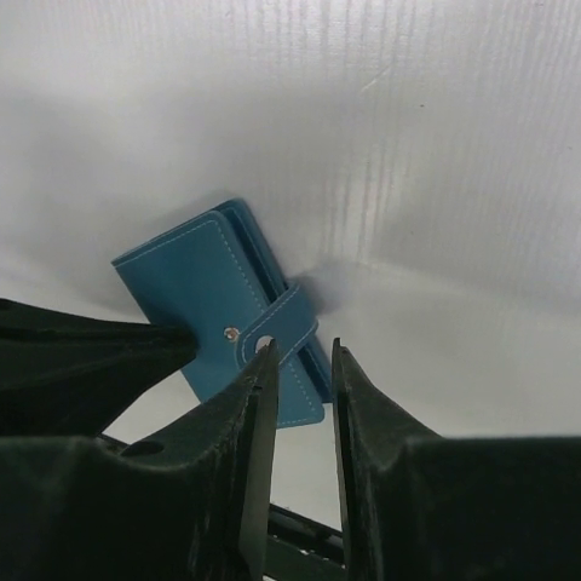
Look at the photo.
(1) Please report the distance between the fingertips and the card holder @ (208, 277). Answer in cm. Tell me briefly.
Solution: Roughly 7.7cm.
